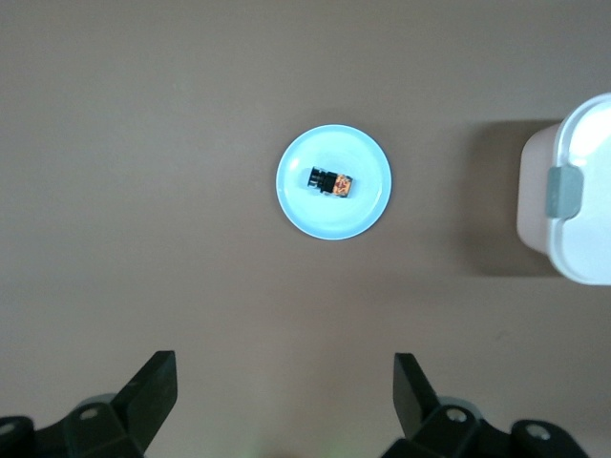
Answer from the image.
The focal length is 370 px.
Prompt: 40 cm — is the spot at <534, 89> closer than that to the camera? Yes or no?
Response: no

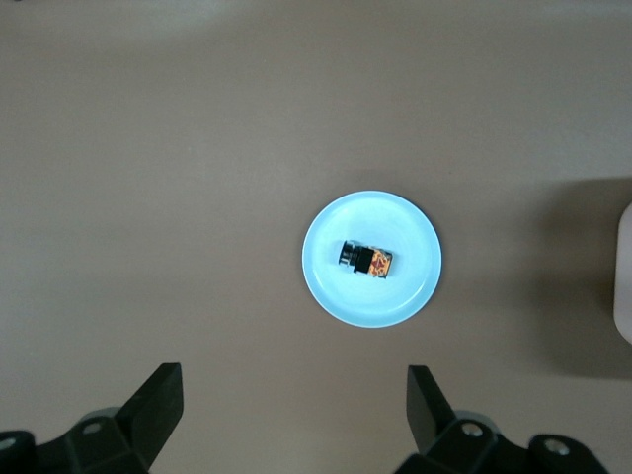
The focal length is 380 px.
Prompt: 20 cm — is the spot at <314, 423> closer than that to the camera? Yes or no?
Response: no

